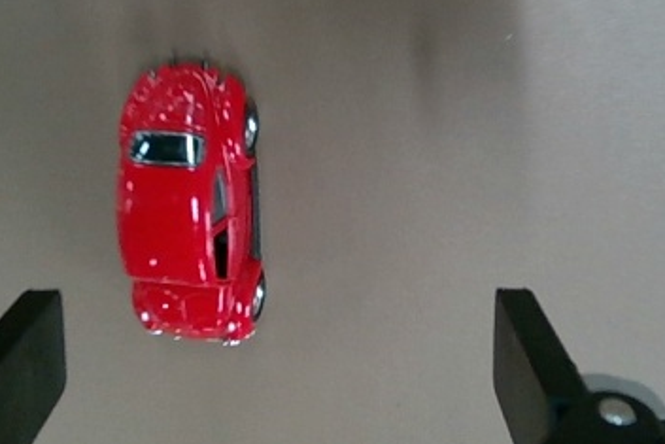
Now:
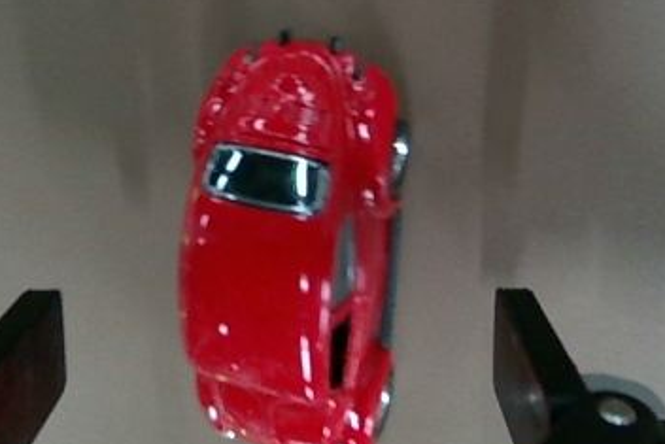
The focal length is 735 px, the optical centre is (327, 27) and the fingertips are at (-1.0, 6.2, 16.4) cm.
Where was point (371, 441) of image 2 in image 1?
[252, 322]
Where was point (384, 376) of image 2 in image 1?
[257, 276]
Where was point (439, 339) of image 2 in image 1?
[292, 247]
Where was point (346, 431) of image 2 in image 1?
[233, 313]
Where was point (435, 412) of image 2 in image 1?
[296, 303]
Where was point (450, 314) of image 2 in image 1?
[297, 229]
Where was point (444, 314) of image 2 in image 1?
[293, 230]
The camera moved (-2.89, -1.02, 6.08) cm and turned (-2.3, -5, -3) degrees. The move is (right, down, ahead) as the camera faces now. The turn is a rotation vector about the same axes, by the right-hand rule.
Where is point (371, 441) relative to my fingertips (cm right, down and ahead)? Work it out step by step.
In image 1: (252, 322)
Lens distortion: small
Without the rotation = (252, 322) rotated by (2.3, 5, 3) degrees = (303, 284)
Parallax in y = 284 − 441 = -157 px
Pixels from centre = 284 − 27 = 257 px
Depth = (focal length × move down − pixels from centre × move ahead) / parallax = (735 × (-1.02) − 257 × 6.08) / (-157) = (-749.7 − 1562.56) / (-157) = -2312.26 / (-157) = 14.7 cm
Right of the camera = (x − centre x) × depth / focal length = (371 − 327) × 14.7 / 735 = 0.9 cm
Down from the camera = (y − centre y) × depth / focal length = (441 − 27) × 14.7 / 735 = 8.3 cm
From the fingertips = (right, down, depth) − fingertips = (0.9, 8.3, 14.7) − (-1.0, 6.2, 16.4) = (1.9, 2.1, -1.7) cm
Would closing now pinch that exact spot? no
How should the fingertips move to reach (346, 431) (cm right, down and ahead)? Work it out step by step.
In image 1: (233, 313)
Lens distortion: small
Without the rotation = (233, 313) rotated by (2.3, 5, 3) degrees = (285, 274)
Parallax in y = 274 − 431 = -157 px
Pixels from centre = 274 − 27 = 247 px
Depth = (focal length × move down − pixels from centre × move ahead) / parallax = (735 × (-1.02) − 247 × 6.08) / (-157) = (-749.7 − 1501.76) / (-157) = -2251.46 / (-157) = 14.3 cm
Right of the camera = (x − centre x) × depth / focal length = (346 − 327) × 14.3 / 735 = 0.4 cm
Down from the camera = (y − centre y) × depth / focal length = (431 − 27) × 14.3 / 735 = 7.9 cm
From the fingertips = (right, down, depth) − fingertips = (0.4, 7.9, 14.3) − (-1.0, 6.2, 16.4) = (1.4, 1.7, -2.1) cm
Would closing now pinch that exact spot? maybe
